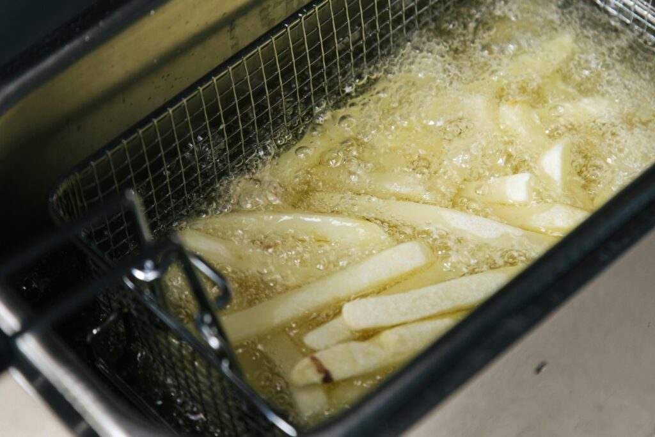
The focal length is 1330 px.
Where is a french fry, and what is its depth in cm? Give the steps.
Pixel: (432, 220)
Endpoints: (312, 196), (552, 244)
Apparent size = √((552 − 312)² + (244 − 196)²) = 245 px
True size ≈ 9.5 cm
Depth = focal length × true size ÷ apparent size = 1330 × 9.5 ÷ 245 = 51.6 cm
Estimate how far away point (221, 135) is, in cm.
54.9
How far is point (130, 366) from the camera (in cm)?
48.4
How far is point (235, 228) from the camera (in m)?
0.515
